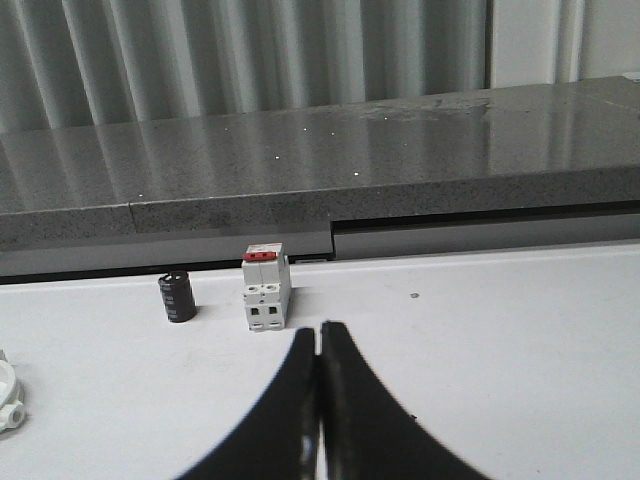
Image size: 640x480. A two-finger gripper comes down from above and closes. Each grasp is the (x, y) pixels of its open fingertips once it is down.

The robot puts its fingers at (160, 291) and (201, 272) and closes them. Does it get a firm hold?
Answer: No

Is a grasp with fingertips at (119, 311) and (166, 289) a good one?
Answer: No

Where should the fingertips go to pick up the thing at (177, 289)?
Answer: [[154, 309], [204, 295]]

